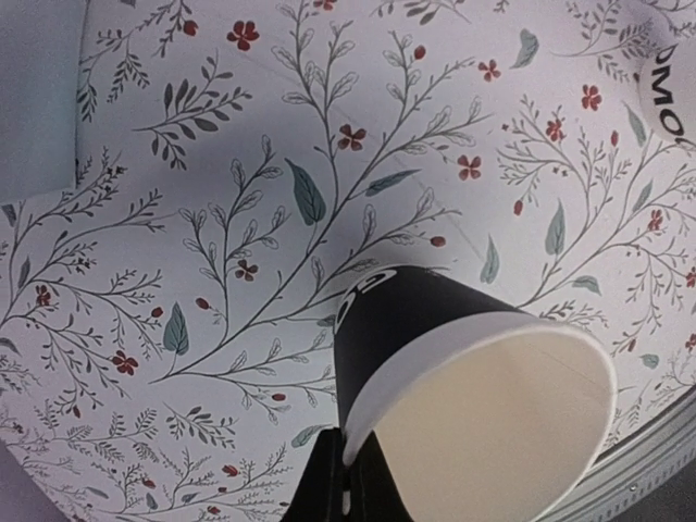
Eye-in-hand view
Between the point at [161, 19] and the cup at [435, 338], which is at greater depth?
point at [161, 19]
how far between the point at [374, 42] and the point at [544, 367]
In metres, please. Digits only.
0.165
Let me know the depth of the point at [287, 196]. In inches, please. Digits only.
7.2
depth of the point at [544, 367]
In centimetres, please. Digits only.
11.4
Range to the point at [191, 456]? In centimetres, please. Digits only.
22.1
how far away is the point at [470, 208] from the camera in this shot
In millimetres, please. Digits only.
186
